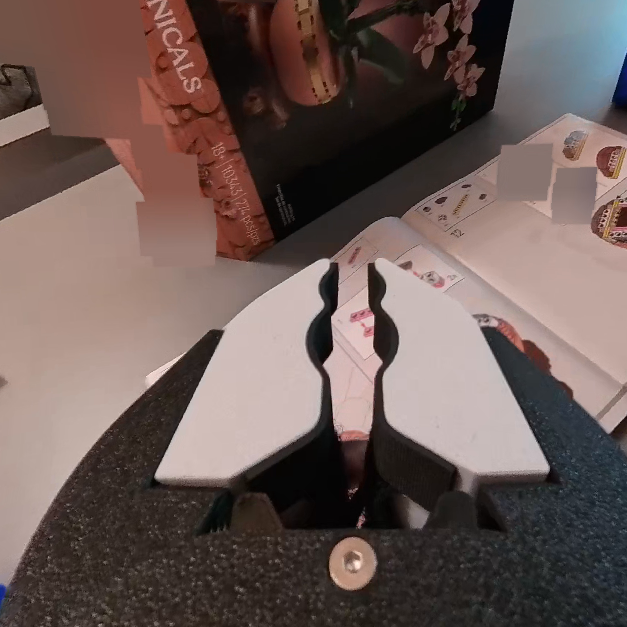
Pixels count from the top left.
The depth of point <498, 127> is 31.7 centimeters.
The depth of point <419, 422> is 7.2 centimeters.
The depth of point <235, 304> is 25.9 centimeters.
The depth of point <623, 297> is 20.9 centimeters.
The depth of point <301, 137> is 23.7 centimeters.
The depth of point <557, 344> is 19.7 centimeters.
